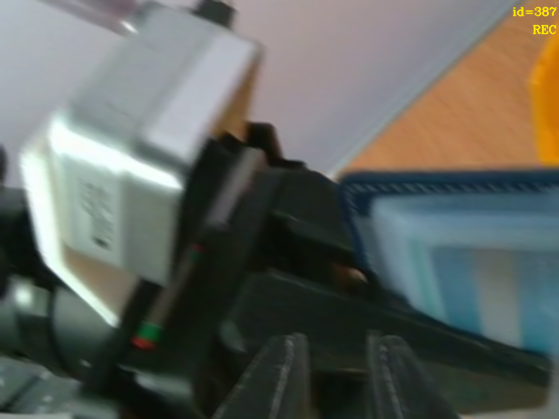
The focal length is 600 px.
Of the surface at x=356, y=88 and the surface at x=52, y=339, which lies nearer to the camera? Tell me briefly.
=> the surface at x=52, y=339
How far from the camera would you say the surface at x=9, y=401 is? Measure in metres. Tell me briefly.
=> Close to 0.959 metres.
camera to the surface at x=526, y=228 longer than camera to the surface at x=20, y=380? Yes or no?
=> No.
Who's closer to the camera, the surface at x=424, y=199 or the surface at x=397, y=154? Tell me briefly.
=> Should be the surface at x=424, y=199.
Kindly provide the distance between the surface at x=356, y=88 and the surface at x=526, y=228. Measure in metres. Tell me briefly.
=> 0.550 metres
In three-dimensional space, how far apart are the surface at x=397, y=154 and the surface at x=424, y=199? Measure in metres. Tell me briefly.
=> It's about 0.465 metres.
